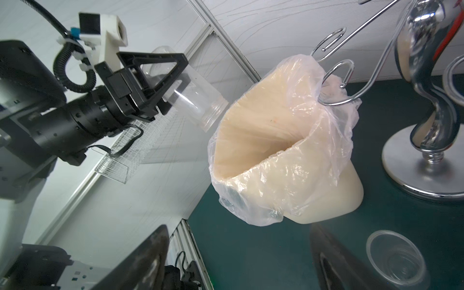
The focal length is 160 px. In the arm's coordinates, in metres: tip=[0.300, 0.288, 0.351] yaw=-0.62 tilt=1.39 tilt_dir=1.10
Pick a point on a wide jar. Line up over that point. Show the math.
Wide jar: pixel (198, 102)
Where the gripper would land: below the image
Offset right in the image ≈ -0.062 m
Offset up in the image ≈ 0.193 m
Image right, in the arm's axes = (cos(yaw), sin(yaw)) = (cos(-0.62), sin(-0.62)) = (0.814, -0.581)
Image up, in the arm's axes = (-sin(yaw), cos(yaw)) = (0.581, 0.814)
Move = offset right * image right + offset up * image up = -0.062 * (0.814, -0.581) + 0.193 * (0.581, 0.814) = (0.062, 0.193) m
New position = tip + move = (0.300, 0.288) + (0.062, 0.193) = (0.362, 0.481) m
Length of the move = sqrt(0.062^2 + 0.193^2) = 0.203 m
Already lined up (within 0.02 m)? 0.203 >= 0.02, so no
